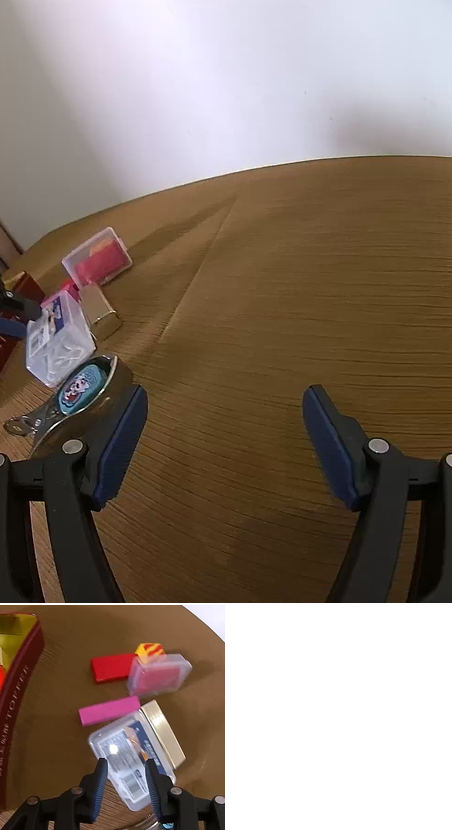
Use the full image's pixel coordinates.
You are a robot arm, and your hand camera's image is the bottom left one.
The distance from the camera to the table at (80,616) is 182 millimetres.
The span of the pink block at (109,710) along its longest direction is 62 millimetres.
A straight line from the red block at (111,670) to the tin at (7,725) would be 133 millimetres long.
